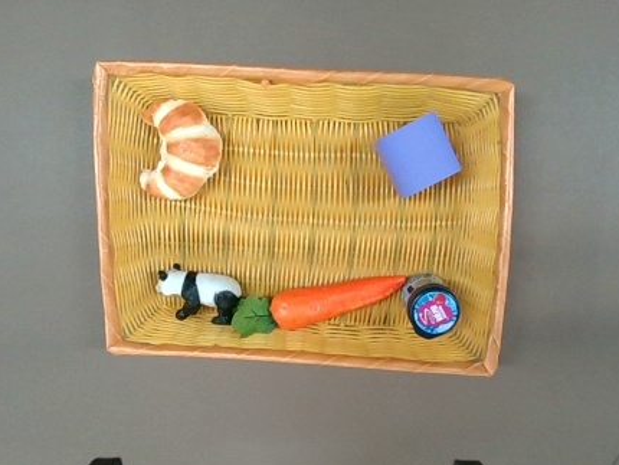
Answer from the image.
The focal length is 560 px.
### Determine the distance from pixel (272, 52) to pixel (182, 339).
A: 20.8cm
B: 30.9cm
B

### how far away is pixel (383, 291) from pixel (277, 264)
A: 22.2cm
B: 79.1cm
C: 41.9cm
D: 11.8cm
D

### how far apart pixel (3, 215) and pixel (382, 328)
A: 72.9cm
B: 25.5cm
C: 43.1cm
C

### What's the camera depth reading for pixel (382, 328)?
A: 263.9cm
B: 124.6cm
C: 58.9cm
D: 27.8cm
C

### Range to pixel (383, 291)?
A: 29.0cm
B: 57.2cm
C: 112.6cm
B

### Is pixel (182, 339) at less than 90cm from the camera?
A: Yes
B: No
A

